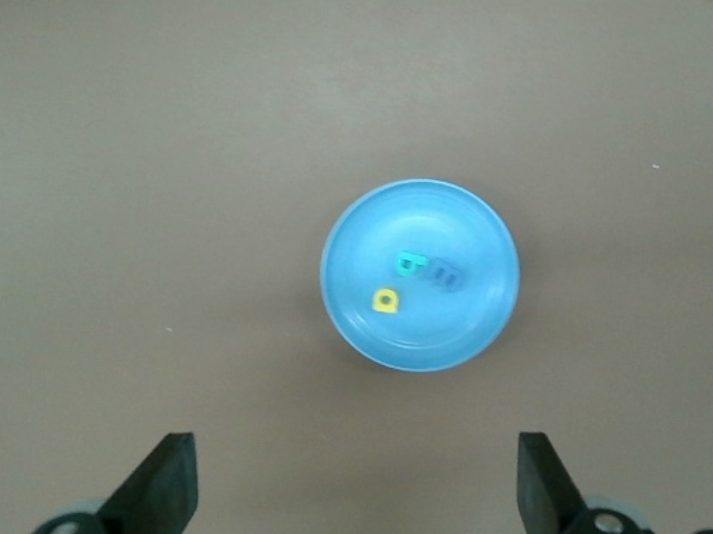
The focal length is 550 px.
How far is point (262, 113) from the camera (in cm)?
55.6
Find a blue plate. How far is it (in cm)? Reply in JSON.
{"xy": [419, 264], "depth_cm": 56.2}
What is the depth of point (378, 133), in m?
0.56
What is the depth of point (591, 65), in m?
0.55
